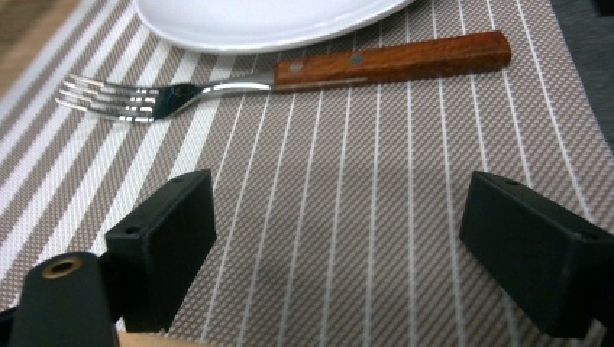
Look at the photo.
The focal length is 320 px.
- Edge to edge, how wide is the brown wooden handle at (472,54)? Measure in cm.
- 1.5 centimeters
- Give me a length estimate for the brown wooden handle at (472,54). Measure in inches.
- 3.8 inches
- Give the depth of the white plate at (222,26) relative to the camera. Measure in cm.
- 17.7 centimeters
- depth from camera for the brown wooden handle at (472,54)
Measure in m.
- 0.127 meters
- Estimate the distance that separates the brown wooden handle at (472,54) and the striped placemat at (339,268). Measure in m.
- 0.100 meters
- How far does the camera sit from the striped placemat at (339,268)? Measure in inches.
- 4.0 inches
